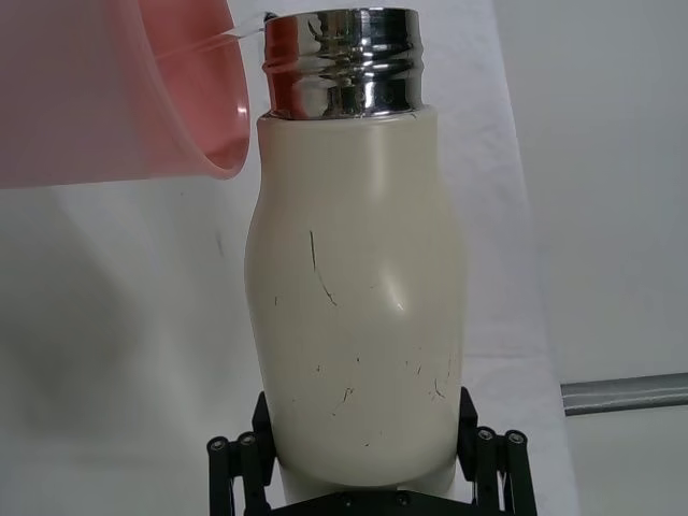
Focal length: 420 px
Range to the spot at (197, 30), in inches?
5.2 inches
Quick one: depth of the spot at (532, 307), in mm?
491 millimeters
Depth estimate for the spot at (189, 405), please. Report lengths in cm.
24.0 centimeters
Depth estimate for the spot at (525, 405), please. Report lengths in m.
0.484 meters
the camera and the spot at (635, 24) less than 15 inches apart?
no
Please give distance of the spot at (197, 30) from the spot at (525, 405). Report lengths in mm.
492 millimeters
